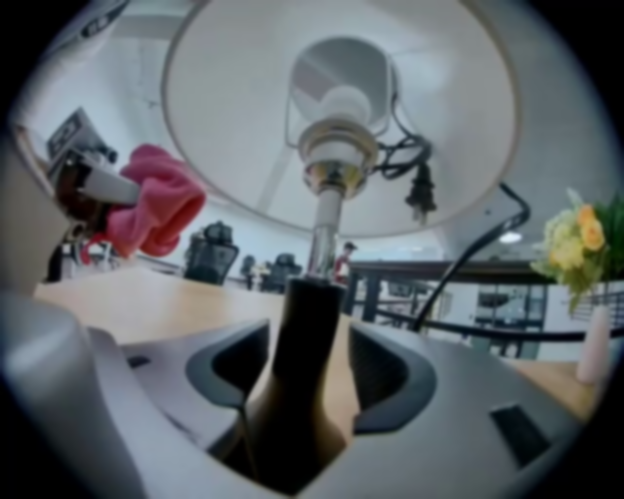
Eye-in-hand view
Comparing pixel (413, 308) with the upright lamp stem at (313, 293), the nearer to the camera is the upright lamp stem at (313, 293).
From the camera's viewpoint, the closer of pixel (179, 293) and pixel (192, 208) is pixel (192, 208).
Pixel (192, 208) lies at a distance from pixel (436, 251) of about 5325 mm.
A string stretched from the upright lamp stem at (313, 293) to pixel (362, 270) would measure 733 mm.
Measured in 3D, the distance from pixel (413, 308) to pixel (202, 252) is 2407 mm.
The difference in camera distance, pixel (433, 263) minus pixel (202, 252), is -790 mm.
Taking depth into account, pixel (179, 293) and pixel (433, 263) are 870 mm apart.
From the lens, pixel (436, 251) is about 3707 mm away.
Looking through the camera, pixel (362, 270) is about 756 mm away.
